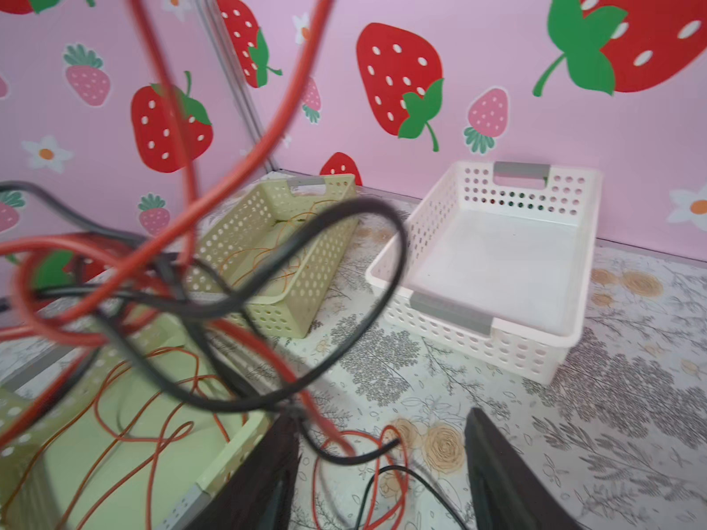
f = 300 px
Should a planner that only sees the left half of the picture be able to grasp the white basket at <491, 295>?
No.
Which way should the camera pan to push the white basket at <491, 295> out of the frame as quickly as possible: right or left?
Left.
